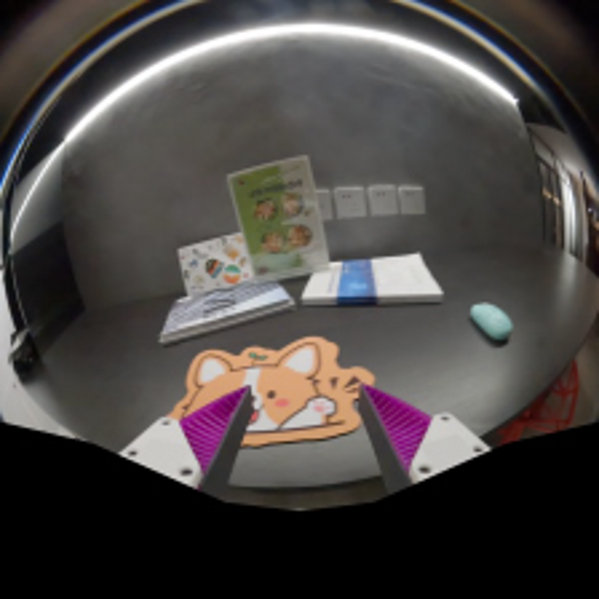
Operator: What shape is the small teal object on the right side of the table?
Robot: It is a smooth, rounded oval.
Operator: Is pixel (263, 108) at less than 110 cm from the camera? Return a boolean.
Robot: True
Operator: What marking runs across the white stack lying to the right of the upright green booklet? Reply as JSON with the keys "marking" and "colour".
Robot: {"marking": "band", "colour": "blue"}
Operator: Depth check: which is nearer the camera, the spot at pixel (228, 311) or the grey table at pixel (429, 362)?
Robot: The grey table
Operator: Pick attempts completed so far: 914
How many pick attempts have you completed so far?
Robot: 914 pick attempts
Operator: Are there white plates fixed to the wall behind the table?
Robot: Yes, there are.
